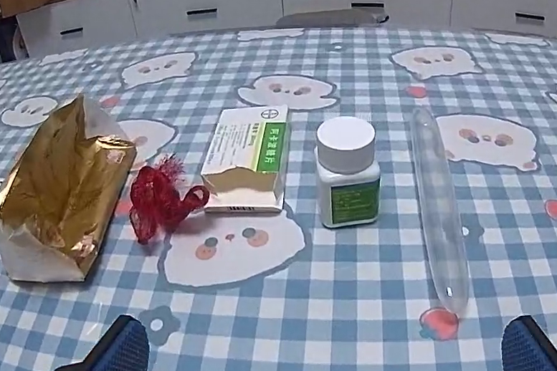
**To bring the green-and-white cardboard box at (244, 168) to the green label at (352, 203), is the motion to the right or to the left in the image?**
right

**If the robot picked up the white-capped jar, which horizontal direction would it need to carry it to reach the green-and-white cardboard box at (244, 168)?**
left

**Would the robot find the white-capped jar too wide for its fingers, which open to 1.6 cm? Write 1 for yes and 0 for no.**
1

